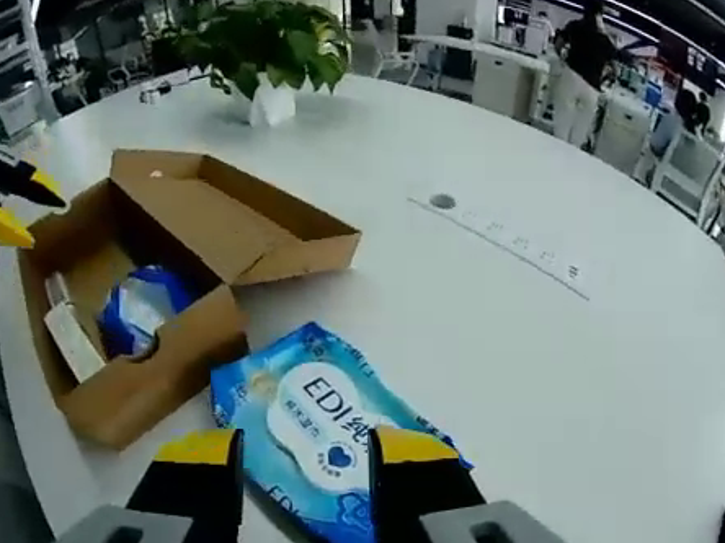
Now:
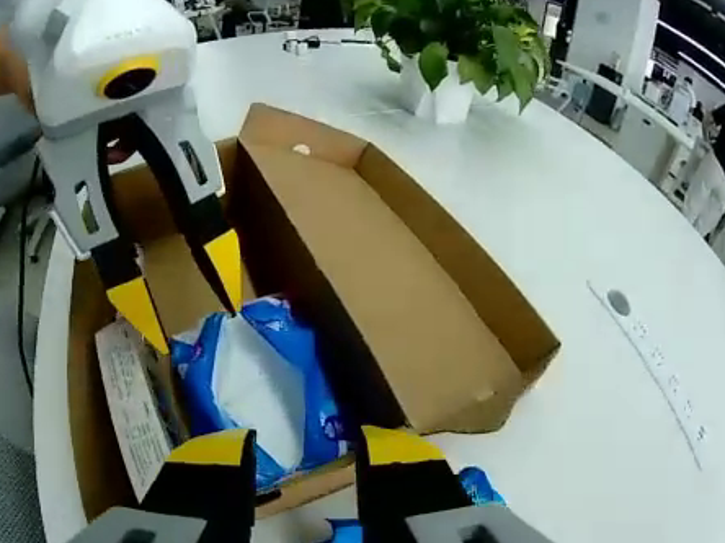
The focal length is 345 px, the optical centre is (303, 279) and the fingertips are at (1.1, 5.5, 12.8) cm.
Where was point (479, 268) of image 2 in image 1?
[286, 205]
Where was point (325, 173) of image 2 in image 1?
[177, 185]
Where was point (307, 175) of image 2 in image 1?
[164, 189]
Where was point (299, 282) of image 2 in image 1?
[165, 251]
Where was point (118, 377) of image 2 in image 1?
[62, 332]
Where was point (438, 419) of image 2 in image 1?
[240, 272]
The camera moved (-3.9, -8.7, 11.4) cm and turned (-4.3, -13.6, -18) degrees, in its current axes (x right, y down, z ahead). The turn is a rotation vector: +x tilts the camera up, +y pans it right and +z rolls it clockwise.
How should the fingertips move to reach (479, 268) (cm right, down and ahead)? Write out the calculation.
Same point in image 1: (286, 205)
Lens distortion: too large to triangulate
Estimated depth ≈ 26.4 cm
Right of the camera ≈ 14.8 cm
Down from the camera ≈ -0.9 cm
Offset = (right, down, depth) − fingertips = (14.8, -0.9, 26.4) − (1.1, 5.5, 12.8) = (13.7, -6.4, 13.6) cm
Would the fingertips close on that exact spot? no
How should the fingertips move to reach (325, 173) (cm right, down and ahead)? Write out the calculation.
Same point in image 1: (177, 185)
Lens distortion: too large to triangulate
Estimated depth ≈ 33.3 cm
Right of the camera ≈ 2.2 cm
Down from the camera ≈ -10.6 cm
Offset = (right, down, depth) − fingertips = (2.2, -10.6, 33.3) − (1.1, 5.5, 12.8) = (1.1, -16.1, 20.5) cm
Would the fingertips close on that exact spot? no
